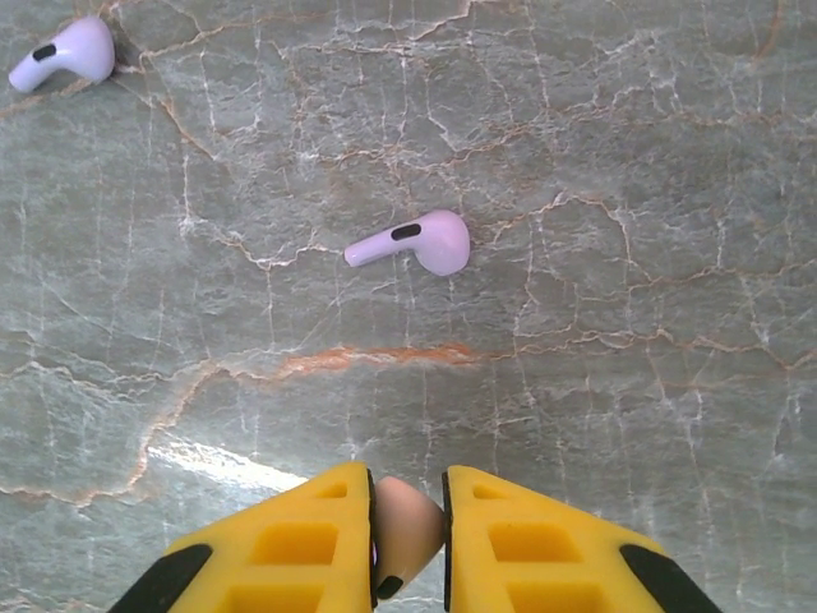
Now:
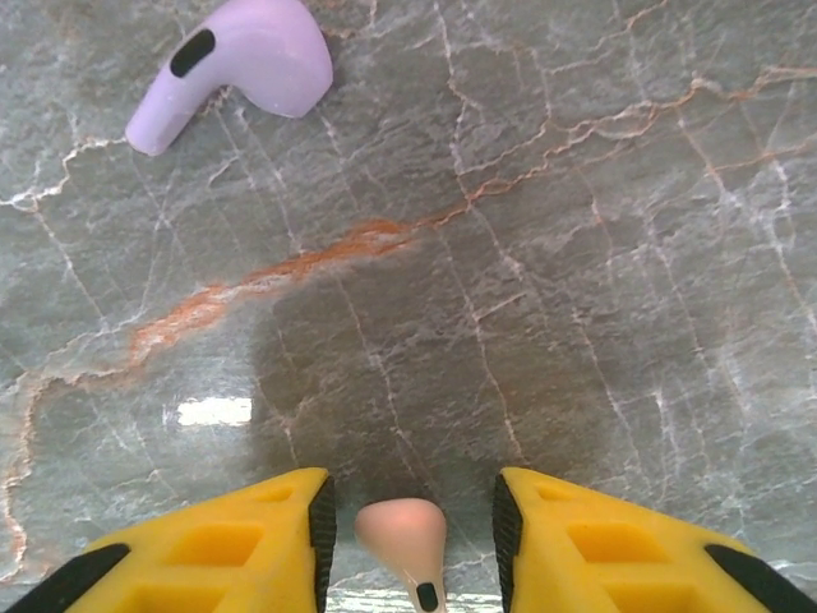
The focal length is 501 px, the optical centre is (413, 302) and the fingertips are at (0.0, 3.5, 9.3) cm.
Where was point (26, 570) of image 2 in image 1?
[131, 492]
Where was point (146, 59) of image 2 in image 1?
[367, 217]
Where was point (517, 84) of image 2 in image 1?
[562, 299]
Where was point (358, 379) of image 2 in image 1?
[411, 437]
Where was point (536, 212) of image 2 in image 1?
[552, 372]
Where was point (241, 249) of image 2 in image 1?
[374, 333]
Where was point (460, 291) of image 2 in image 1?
[493, 403]
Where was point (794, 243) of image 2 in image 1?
[701, 443]
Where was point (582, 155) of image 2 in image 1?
[588, 348]
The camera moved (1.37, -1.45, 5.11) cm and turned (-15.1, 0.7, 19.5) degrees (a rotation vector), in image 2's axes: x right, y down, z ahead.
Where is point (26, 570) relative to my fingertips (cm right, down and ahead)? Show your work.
Same point in image 1: (131, 492)
Lens distortion: small
With the camera's turn undone = (131, 492) rotated by (15.1, -0.7, -19.5) degrees = (199, 431)
Parallax in x = 199 − 26 = 173 px
Pixels from centre = 199 − 413 = -214 px
Depth = (focal length × move right − pixels from centre × move ahead) / parallax = (501 × 1.37 − (-214) × 5.11) / 173 = (686.37 − (-1093.54)) / 173 = 1779.91 / 173 = 10.3 cm
Right of the camera = (x − centre x) × depth / focal length = (26 − 413) × 10.3 / 501 = -8.0 cm
Down from the camera = (y − centre y) × depth / focal length = (570 − 302) × 10.3 / 501 = 5.5 cm
From the fingertips = (right, down, depth) − fingertips = (-8.0, 5.5, 10.3) − (0.0, 3.5, 9.3) = (-8.0, 2.0, 1.0) cm
Would the fingertips close on that exact spot? no
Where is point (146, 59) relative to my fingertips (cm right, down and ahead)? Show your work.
Same point in image 1: (367, 217)
Lens distortion: small
With the camera's turn undone = (367, 217) rotated by (15.1, -0.7, -19.5) degrees = (306, 98)
Parallax in x = 306 − 146 = 160 px
Pixels from centre = 306 − 413 = -107 px
Depth = (focal length × move right − pixels from centre × move ahead) / parallax = (501 × 1.37 − (-107) × 5.11) / 160 = (686.37 − (-546.77)) / 160 = 1233.14 / 160 = 7.7 cm
Right of the camera = (x − centre x) × depth / focal length = (146 − 413) × 7.7 / 501 = -4.1 cm
Down from the camera = (y − centre y) × depth / focal length = (59 − 302) × 7.7 / 501 = -3.7 cm
From the fingertips = (right, down, depth) − fingertips = (-4.1, -3.7, 7.7) − (0.0, 3.5, 9.3) = (-4.1, -7.2, -1.6) cm
Would the fingertips close on that exact spot? no
